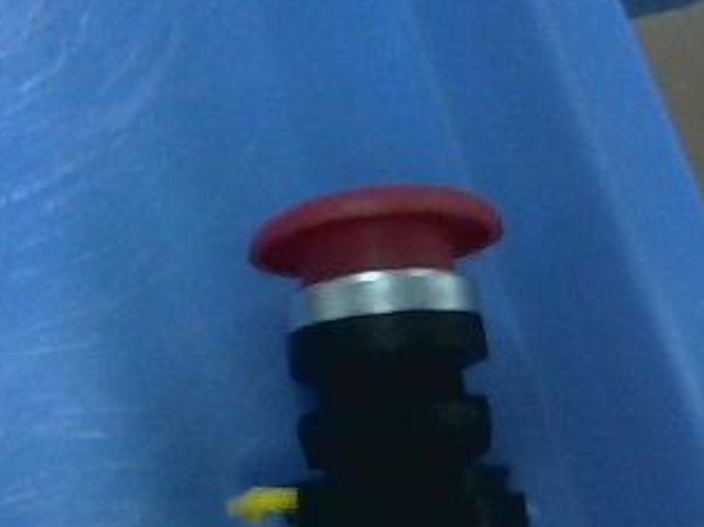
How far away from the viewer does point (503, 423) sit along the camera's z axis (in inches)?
7.10

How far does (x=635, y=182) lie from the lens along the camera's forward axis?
164 mm

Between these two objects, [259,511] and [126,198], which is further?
[126,198]

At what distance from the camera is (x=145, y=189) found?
7.29 inches

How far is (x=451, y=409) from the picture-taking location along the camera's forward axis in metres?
0.15

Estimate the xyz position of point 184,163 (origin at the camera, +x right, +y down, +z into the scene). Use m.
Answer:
(-0.029, -0.018, 0.188)

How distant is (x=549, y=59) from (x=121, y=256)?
0.08 m

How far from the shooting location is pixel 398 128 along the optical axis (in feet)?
0.64

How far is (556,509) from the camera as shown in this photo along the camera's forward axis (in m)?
0.18

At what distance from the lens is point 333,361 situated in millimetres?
152

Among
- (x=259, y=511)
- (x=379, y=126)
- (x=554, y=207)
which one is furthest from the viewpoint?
(x=379, y=126)

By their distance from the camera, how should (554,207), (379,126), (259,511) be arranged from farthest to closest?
(379,126) → (554,207) → (259,511)

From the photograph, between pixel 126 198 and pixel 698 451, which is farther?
pixel 126 198

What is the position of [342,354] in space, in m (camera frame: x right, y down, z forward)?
(-0.001, 0.013, 0.151)

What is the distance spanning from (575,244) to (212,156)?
0.06 meters

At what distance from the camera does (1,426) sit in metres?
0.17

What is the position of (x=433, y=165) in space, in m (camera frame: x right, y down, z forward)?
(0.014, -0.017, 0.193)

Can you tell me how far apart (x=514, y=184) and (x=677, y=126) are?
41 millimetres

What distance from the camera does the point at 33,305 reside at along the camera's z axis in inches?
6.96

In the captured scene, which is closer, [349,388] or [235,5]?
[349,388]

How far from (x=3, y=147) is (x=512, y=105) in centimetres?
8.7

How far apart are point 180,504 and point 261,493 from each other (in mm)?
28
